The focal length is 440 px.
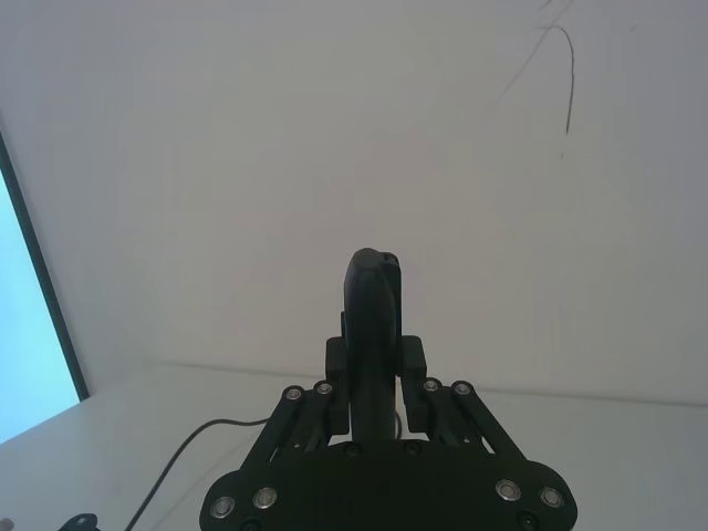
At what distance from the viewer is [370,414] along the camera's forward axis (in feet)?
0.527

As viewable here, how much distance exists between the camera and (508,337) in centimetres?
56.5

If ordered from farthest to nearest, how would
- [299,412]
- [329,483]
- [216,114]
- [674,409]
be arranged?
1. [216,114]
2. [674,409]
3. [299,412]
4. [329,483]

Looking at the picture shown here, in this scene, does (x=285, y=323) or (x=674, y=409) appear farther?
(x=285, y=323)

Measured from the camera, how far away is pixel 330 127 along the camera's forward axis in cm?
56.2

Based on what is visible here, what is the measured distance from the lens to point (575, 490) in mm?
403

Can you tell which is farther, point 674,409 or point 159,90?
point 159,90

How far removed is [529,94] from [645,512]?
1.354ft

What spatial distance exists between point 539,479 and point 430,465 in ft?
0.084

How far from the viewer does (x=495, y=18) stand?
18.02 inches

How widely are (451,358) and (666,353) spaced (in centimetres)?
25.2

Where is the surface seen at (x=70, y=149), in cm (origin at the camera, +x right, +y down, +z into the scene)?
(-49.5, -20.0, 74.5)

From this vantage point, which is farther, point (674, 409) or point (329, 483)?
point (674, 409)

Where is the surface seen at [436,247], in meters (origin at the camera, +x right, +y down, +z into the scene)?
(0.103, -0.023, 0.560)

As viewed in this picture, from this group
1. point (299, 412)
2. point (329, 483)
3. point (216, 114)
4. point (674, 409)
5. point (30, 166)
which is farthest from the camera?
point (30, 166)

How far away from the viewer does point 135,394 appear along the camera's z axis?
70.7 centimetres

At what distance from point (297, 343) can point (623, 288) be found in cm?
46.5

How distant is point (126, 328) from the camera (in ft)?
2.799

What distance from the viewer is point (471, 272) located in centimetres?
55.3

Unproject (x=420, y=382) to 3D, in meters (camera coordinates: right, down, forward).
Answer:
(0.023, 0.042, 0.155)

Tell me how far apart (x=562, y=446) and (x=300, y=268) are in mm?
406

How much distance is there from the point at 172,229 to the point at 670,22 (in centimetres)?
70.0

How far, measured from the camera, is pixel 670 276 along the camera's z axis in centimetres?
46.8
